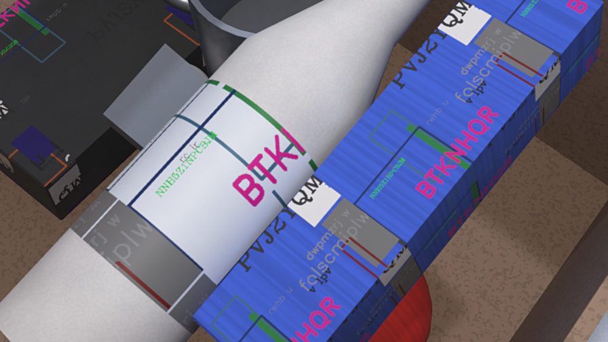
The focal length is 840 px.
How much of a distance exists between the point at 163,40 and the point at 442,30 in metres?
0.185

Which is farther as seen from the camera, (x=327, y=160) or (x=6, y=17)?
(x=6, y=17)

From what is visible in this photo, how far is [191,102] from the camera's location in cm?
31.4

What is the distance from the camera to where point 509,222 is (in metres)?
0.461

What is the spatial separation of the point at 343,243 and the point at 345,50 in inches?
2.87

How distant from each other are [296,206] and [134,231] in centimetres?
5.8

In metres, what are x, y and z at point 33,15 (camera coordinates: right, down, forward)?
(-0.145, -0.083, 0.452)

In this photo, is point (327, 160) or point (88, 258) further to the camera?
point (327, 160)

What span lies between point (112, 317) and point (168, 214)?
3.9cm

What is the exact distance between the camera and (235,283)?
0.299 m

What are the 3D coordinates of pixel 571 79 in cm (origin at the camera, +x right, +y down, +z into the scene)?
(10.4, -3.6, 32.7)

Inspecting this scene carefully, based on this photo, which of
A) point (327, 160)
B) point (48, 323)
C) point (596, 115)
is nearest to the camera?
point (48, 323)

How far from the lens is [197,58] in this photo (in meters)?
0.456

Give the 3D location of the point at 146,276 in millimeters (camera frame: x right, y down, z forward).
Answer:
(-53, 36, 285)

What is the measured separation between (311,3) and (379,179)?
18.1 centimetres

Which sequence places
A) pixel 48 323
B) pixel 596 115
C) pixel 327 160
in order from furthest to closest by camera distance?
pixel 596 115, pixel 327 160, pixel 48 323

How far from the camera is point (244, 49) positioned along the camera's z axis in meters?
0.318

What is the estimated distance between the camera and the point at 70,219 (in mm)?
443

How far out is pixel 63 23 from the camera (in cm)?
45.0

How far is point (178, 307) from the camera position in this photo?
11.49 inches

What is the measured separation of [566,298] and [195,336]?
0.184 metres

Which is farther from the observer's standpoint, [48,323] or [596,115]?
[596,115]

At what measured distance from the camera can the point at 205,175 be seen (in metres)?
0.294
